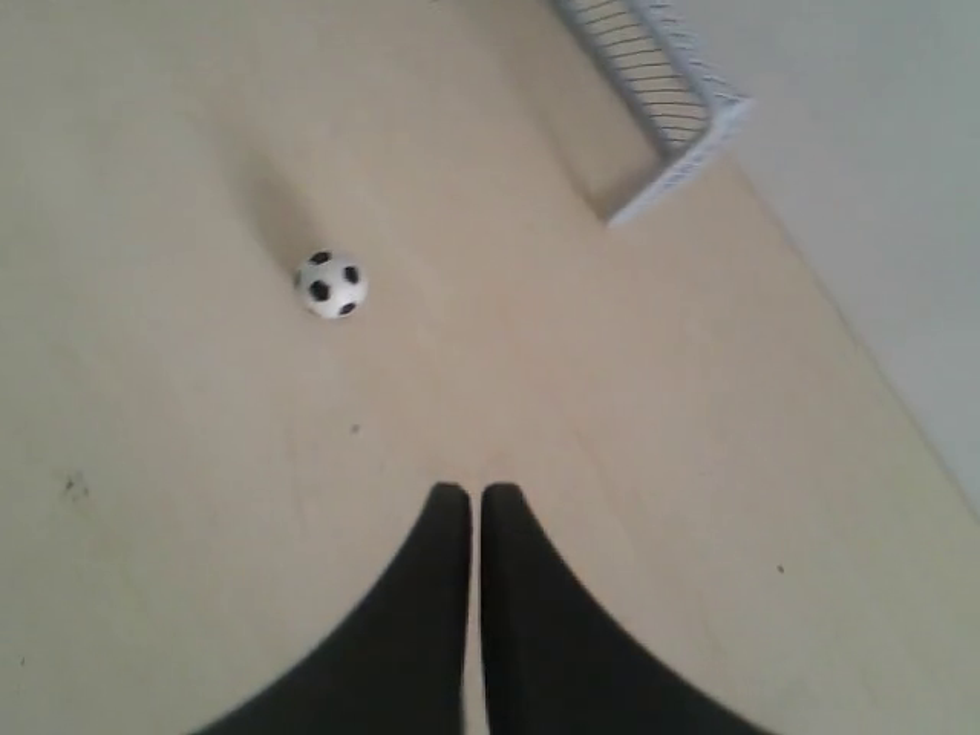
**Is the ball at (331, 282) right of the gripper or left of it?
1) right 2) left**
2

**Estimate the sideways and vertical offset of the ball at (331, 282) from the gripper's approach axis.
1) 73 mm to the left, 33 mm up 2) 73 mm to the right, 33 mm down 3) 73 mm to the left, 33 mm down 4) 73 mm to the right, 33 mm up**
3

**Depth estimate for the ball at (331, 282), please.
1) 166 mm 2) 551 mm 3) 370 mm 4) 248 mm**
3

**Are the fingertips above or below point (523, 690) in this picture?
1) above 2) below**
1

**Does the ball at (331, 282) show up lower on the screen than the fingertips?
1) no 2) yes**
1

